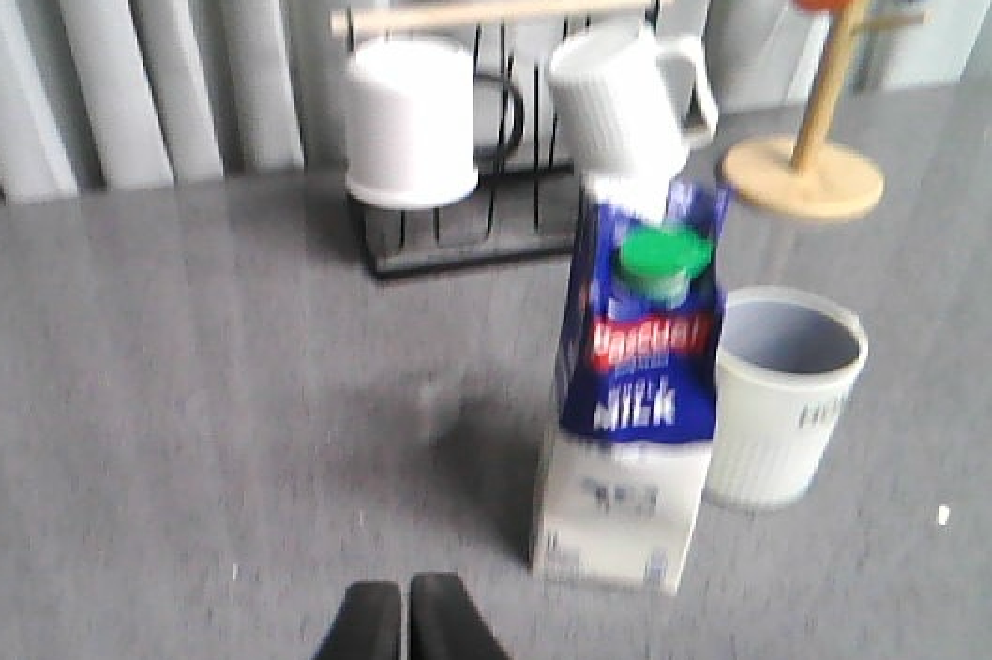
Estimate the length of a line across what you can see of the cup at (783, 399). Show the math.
Actual size: about 12.0 cm
Edge pixels: (763, 507), (804, 294)
Size in pixels = sqrt((804 - 763)^2 + (507 - 294)^2) = 217 px
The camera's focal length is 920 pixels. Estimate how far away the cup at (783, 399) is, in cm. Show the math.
Depth = focal length * actual size / size in pixels = 920 * 12.0 / 217 = 50.9 cm
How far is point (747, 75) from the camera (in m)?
0.885
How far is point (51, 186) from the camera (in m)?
0.773
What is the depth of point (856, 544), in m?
0.486
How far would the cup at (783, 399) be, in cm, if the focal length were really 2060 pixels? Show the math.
Depth = focal length * actual size / size in pixels = 2060 * 12.0 / 217 = 113.9 cm
